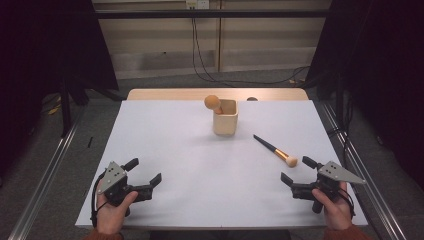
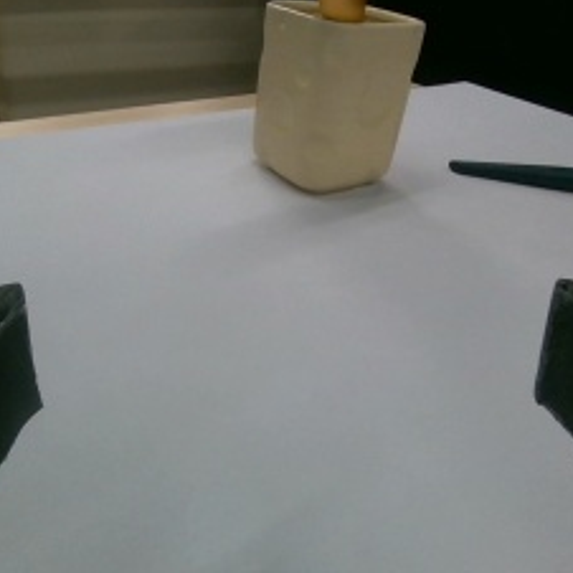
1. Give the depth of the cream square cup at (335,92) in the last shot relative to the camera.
Approx. 0.328m.
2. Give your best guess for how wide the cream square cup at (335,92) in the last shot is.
Approx. 0.096m.
